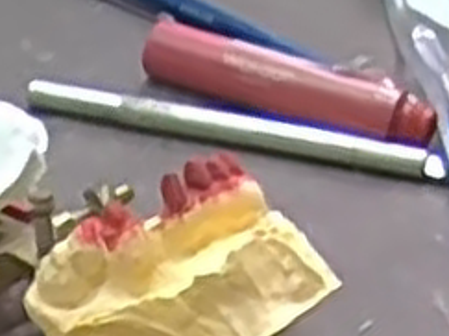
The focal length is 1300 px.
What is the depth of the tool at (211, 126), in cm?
36.9
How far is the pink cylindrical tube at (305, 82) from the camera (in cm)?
37.7
